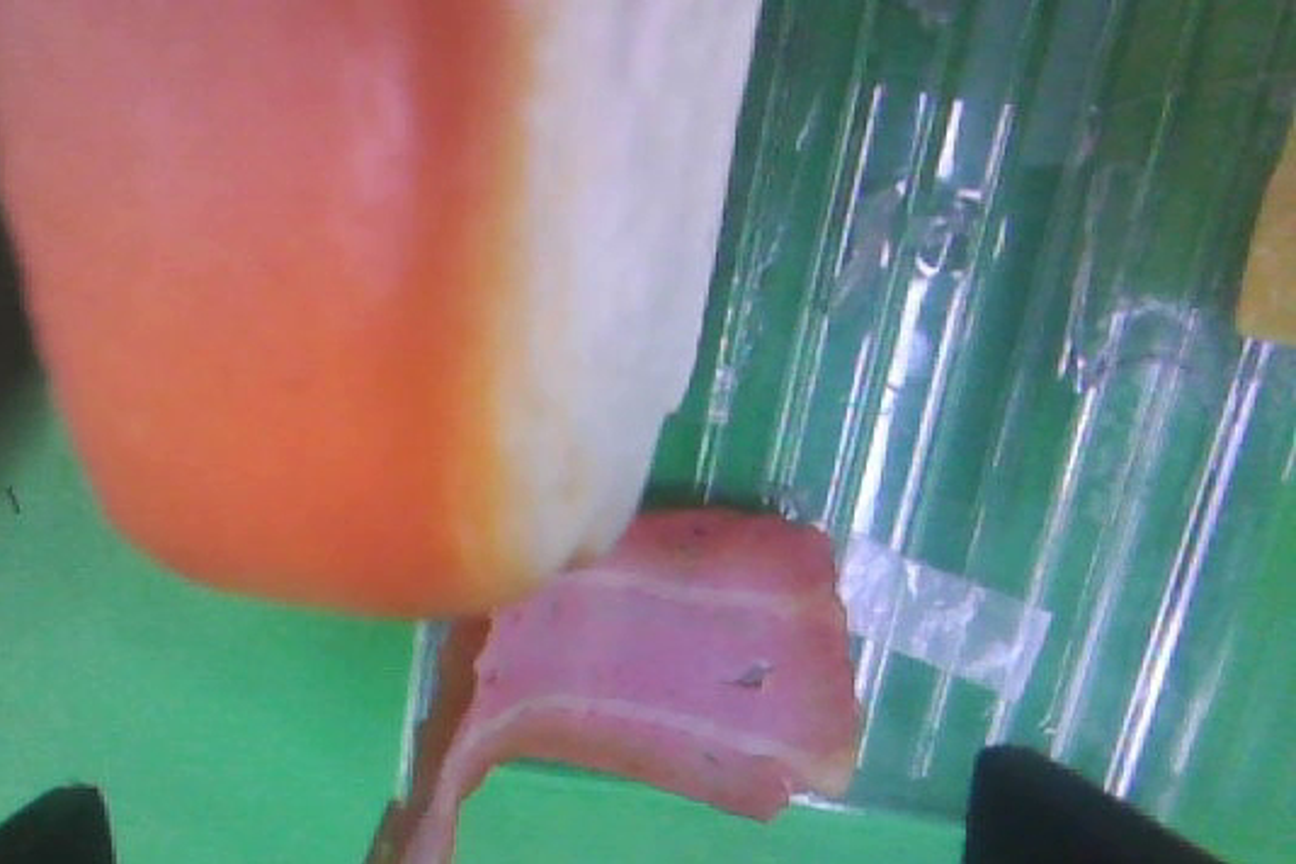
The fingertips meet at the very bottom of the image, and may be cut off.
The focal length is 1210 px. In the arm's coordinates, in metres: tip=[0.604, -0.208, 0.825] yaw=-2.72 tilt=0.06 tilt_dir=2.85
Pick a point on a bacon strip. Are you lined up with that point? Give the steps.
Bacon strip: pixel (678, 666)
Going straight down, the gripper lands at: (493, 595)
Error right in the picture ≈ 0.030 m
Error up in the picture ≈ -0.017 m
Picture right, in the arm's axes = (cos(yaw), sin(yaw)) = (cos(-2.72), sin(-2.72)) = (-0.912, -0.409)
Picture up, in the arm's axes = (-sin(yaw), cos(yaw)) = (0.409, -0.912)
Move = error right * picture right + error up * picture up = 0.030 * (-0.912, -0.409) + (-0.017) * (0.409, -0.912) = (-0.034, 0.003) m
Target = tip + move = (0.604, -0.208) + (-0.034, 0.003) = (0.570, -0.205) m
Distance to move = sqrt((-0.034)^2 + 0.003^2) = 0.034 m
Lined up (within 0.02 m)? 0.034 >= 0.02, so no
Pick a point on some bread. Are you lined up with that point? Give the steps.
Bread: pixel (365, 256)
Going straight down, the gripper lands at: (493, 595)
Error right in the picture ≈ -0.011 m
Error up in the picture ≈ 0.068 m
Picture right, in the arm's axes = (cos(yaw), sin(yaw)) = (cos(-2.72), sin(-2.72)) = (-0.912, -0.409)
Picture up, in the arm's axes = (-sin(yaw), cos(yaw)) = (0.409, -0.912)
Move = error right * picture right + error up * picture up = -0.011 * (-0.912, -0.409) + 0.068 * (0.409, -0.912) = (0.038, -0.058) m
Target = tip + move = (0.604, -0.208) + (0.038, -0.058) = (0.642, -0.266) m
Distance to move = sqrt(0.038^2 + (-0.058)^2) = 0.069 m
Lined up (within 0.02 m)? 0.069 >= 0.02, so no
